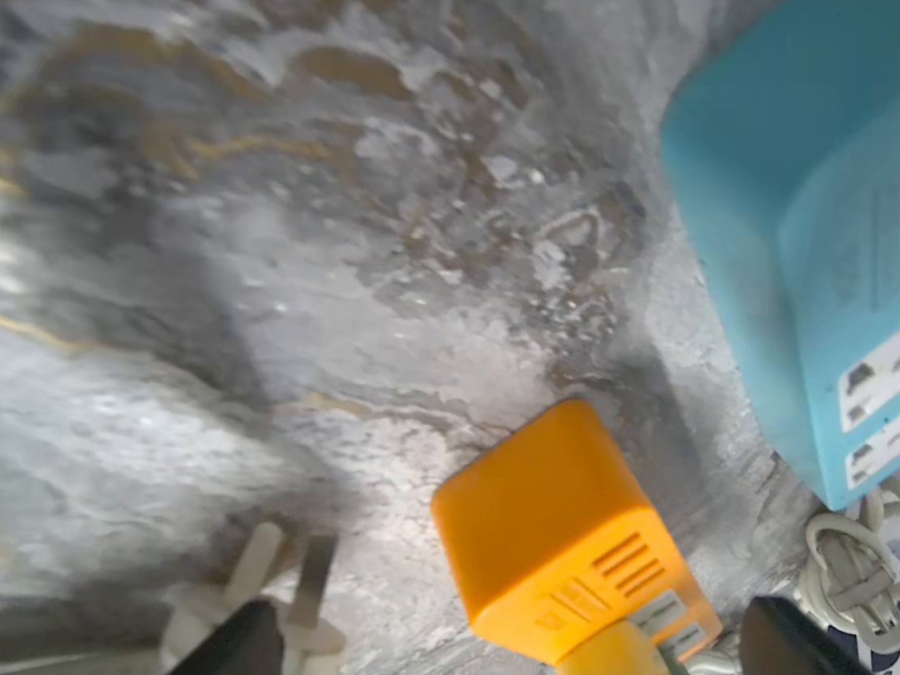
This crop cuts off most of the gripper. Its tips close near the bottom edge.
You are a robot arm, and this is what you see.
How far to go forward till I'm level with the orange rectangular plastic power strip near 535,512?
1.2 inches
